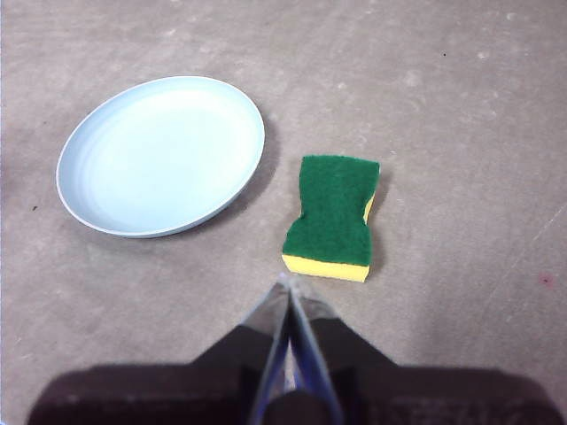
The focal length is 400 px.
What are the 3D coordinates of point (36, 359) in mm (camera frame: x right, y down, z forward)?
(-195, 114, 308)

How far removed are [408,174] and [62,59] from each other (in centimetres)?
46.0

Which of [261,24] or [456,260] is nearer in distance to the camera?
[456,260]

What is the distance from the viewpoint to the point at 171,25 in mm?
537

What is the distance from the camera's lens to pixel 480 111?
0.40 meters

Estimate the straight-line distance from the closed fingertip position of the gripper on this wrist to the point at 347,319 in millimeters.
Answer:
181

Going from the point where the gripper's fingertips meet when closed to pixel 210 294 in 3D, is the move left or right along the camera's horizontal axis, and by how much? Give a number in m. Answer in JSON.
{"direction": "left", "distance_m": 0.065}

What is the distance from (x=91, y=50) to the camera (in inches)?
20.58

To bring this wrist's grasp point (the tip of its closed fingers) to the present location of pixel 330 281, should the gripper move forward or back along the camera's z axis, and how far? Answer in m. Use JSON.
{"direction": "forward", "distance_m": 0.185}

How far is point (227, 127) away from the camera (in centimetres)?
41.1

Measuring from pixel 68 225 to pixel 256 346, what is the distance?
13.77 inches

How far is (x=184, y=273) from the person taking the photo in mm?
335

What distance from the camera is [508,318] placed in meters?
0.29

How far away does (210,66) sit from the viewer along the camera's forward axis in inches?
18.92

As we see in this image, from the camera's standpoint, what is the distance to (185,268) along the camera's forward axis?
1.106ft

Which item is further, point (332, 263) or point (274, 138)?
point (274, 138)

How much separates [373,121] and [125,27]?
0.37m

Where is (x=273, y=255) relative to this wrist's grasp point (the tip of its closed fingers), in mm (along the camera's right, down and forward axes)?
(-14, 11, 202)

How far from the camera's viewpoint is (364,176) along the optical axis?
33.0 centimetres

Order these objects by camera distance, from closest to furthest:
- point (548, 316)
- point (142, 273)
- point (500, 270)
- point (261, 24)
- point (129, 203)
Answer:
point (548, 316) → point (500, 270) → point (142, 273) → point (129, 203) → point (261, 24)

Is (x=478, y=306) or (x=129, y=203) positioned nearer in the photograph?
(x=478, y=306)

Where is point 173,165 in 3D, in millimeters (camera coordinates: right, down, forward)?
(-115, -46, 393)

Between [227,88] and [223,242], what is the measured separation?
0.563ft

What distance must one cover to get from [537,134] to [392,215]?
16.5 centimetres

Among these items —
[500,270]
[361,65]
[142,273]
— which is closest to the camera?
[500,270]

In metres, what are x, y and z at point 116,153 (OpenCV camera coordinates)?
(-0.176, -0.058, 0.405)

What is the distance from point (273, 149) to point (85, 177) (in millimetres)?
182
